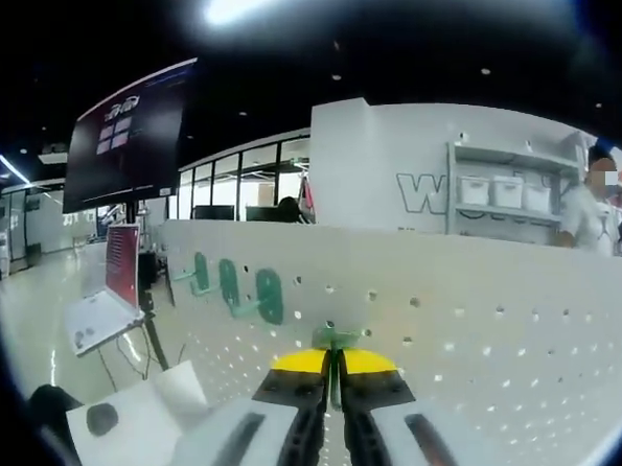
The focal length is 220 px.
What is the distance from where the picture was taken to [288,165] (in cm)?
378.3

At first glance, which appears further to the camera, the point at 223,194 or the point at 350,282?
the point at 223,194

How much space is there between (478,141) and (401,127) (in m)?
0.935

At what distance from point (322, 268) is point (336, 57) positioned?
7.983 ft

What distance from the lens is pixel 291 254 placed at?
5.79 inches

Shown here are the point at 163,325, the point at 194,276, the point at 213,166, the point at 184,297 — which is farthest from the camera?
the point at 213,166

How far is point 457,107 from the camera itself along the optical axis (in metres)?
1.851

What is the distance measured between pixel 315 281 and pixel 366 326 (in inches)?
1.70

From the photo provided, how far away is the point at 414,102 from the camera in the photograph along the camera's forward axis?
217.6 cm

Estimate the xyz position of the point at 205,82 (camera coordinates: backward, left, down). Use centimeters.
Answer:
(-206.8, 136.8, -189.8)

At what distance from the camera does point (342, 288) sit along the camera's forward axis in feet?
0.424

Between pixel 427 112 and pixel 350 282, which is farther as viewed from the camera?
pixel 427 112

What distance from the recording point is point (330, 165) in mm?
2665

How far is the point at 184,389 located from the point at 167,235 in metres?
0.362

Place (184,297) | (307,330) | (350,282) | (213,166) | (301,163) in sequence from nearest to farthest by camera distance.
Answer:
(350,282), (307,330), (184,297), (301,163), (213,166)

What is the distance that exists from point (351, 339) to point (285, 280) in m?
0.061

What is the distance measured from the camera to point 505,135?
154.9 centimetres

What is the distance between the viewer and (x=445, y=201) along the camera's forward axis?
2.075m

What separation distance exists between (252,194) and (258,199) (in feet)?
0.628

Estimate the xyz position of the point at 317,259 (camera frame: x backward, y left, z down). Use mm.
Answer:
(-137, -4, 17)

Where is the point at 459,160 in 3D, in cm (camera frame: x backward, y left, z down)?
(-183.5, -151.7, -78.4)

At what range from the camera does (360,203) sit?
2.518 metres

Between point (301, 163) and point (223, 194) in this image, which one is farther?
point (223, 194)
